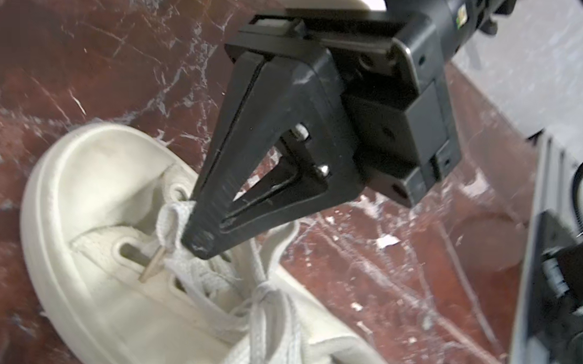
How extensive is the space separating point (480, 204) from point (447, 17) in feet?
1.131

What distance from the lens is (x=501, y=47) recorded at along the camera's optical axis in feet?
2.087

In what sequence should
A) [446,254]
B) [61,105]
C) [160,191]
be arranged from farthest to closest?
1. [446,254]
2. [61,105]
3. [160,191]

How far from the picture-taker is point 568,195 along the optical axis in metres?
0.585

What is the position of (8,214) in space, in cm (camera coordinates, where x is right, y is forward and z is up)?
(-15.4, 17.9, -1.7)

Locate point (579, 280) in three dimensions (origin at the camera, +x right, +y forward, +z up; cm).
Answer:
(29.7, 39.3, -9.7)

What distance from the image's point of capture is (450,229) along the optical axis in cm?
38.4

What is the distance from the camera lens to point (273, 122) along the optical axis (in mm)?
129

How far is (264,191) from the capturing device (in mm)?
164

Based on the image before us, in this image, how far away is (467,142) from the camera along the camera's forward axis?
498mm

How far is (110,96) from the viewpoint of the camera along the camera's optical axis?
24.6 cm

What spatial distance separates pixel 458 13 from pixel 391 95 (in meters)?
0.055

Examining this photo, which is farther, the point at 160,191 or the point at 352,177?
the point at 160,191

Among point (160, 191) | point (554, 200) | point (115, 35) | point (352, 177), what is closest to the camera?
point (352, 177)

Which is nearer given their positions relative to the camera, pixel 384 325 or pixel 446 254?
pixel 384 325

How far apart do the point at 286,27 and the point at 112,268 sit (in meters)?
0.124

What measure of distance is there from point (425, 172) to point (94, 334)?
5.98 inches

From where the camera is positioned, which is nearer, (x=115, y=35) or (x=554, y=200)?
(x=115, y=35)

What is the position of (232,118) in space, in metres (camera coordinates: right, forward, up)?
(-0.024, 0.143, 0.024)

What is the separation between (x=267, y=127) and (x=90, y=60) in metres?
0.196

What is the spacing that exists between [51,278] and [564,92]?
0.756m

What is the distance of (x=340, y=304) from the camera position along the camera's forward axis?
26.7 centimetres

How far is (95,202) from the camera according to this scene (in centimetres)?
15.9
